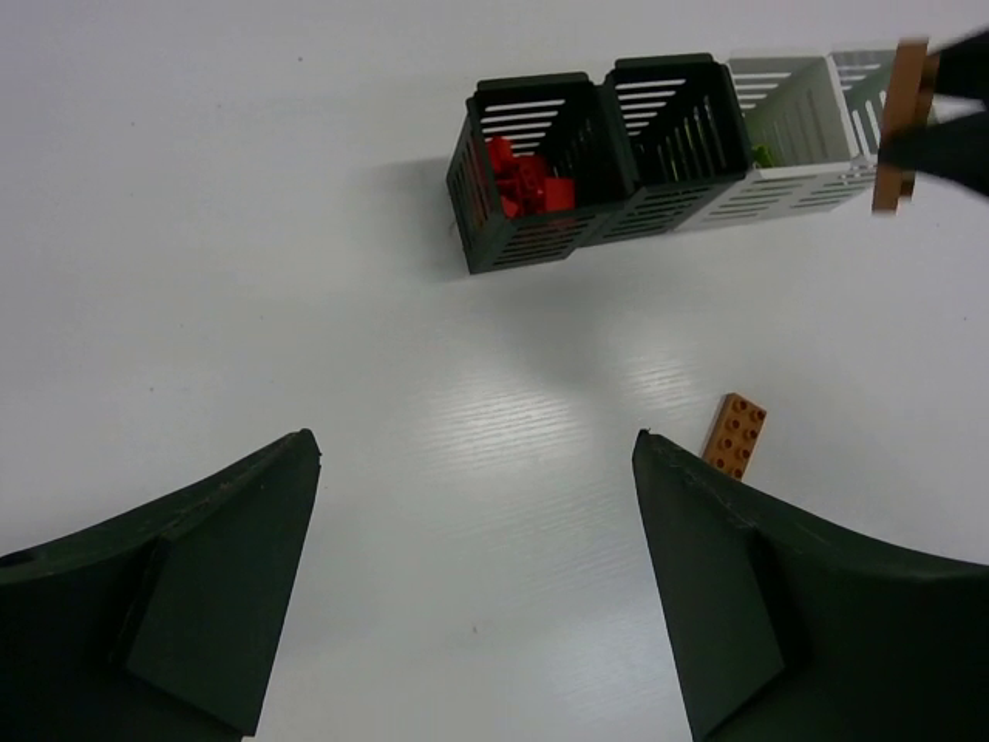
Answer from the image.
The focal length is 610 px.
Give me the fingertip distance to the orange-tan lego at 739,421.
about 35.6 cm
